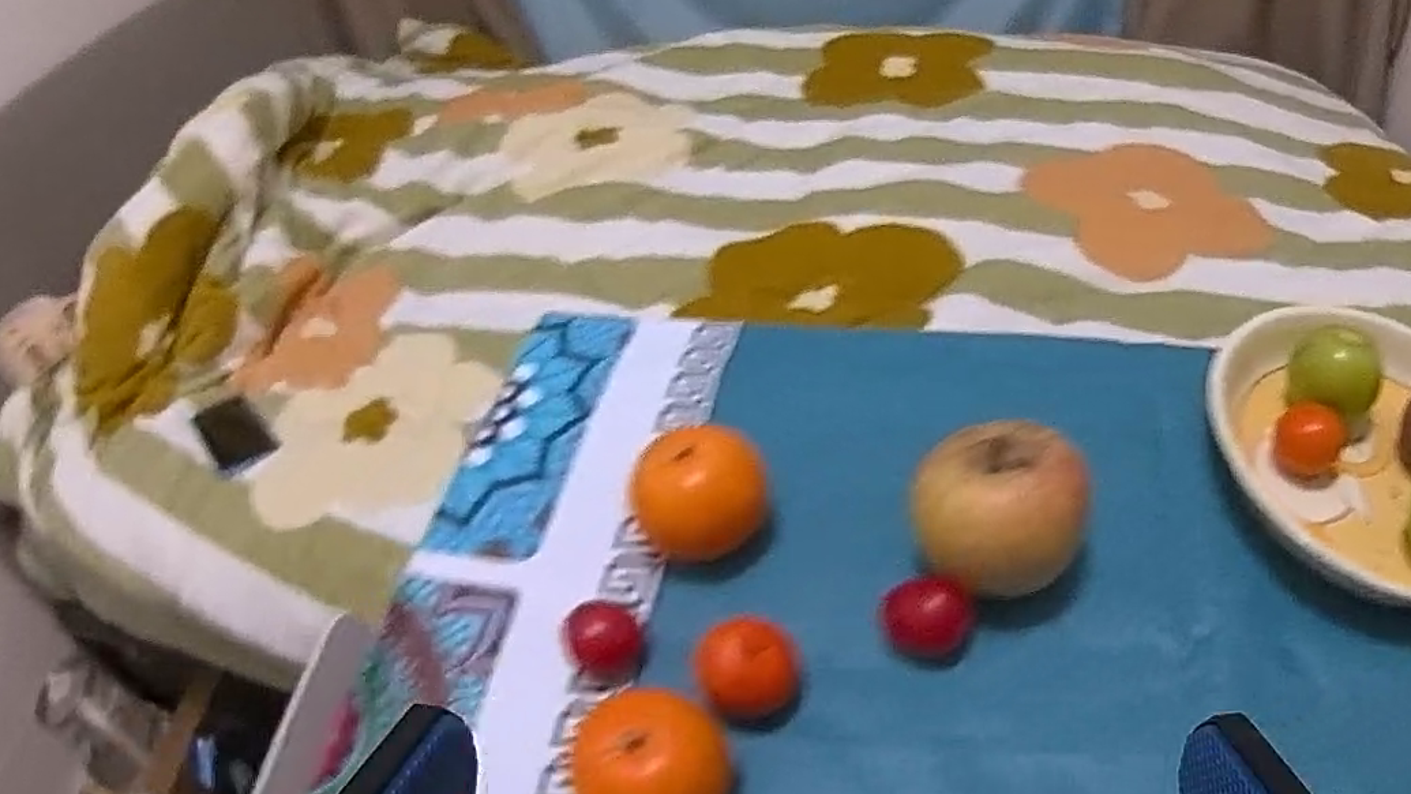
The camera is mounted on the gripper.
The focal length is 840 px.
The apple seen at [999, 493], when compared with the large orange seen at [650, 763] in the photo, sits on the right.
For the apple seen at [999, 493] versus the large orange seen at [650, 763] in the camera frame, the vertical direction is up.
